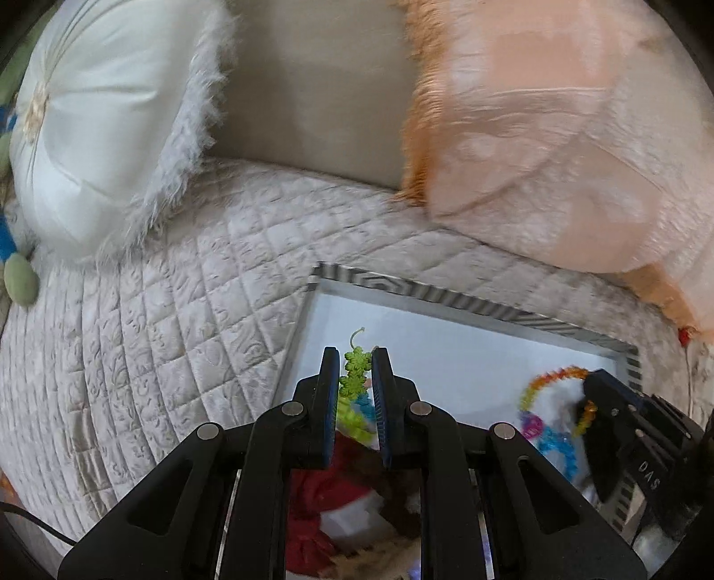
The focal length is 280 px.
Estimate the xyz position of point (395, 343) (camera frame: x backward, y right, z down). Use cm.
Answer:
(-18.5, 2.9, 3.5)

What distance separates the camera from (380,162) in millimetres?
257

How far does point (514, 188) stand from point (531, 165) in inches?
1.40

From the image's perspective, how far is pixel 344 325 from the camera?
0.188m

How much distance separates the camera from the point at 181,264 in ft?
0.673

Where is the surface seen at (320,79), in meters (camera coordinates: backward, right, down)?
(-0.201, -0.031, -0.200)

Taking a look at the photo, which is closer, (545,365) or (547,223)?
(545,365)

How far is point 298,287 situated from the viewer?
207mm

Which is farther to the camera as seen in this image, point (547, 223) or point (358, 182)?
point (358, 182)

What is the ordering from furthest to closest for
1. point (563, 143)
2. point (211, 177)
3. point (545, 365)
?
1. point (211, 177)
2. point (545, 365)
3. point (563, 143)

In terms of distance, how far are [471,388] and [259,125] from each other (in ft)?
1.058

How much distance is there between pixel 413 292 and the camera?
7.00 inches

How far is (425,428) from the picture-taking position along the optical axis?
0.066 metres

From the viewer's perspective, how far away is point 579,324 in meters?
0.212

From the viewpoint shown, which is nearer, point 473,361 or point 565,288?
point 473,361

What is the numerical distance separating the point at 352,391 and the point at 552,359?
0.599 feet

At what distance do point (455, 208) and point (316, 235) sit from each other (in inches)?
5.08

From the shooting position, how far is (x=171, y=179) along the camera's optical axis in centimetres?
15.8

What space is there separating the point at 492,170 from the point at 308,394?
0.693ft

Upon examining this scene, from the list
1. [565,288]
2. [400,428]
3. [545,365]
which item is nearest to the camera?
[400,428]

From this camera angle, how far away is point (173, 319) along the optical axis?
184 mm

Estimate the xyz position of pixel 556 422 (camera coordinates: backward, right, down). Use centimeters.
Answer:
(-16.2, 16.8, 10.7)

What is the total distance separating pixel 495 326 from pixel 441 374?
57 millimetres
